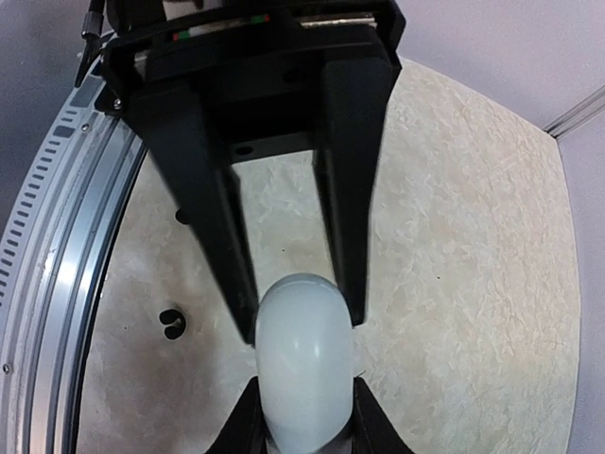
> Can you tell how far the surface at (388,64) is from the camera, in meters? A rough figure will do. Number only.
0.08
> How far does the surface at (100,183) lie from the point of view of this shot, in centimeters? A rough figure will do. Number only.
29
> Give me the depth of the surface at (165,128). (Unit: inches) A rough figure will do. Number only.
3
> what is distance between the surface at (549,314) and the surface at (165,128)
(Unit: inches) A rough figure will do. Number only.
22
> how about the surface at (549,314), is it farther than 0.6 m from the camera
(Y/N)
N.
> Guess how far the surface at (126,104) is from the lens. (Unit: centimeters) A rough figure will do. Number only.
10
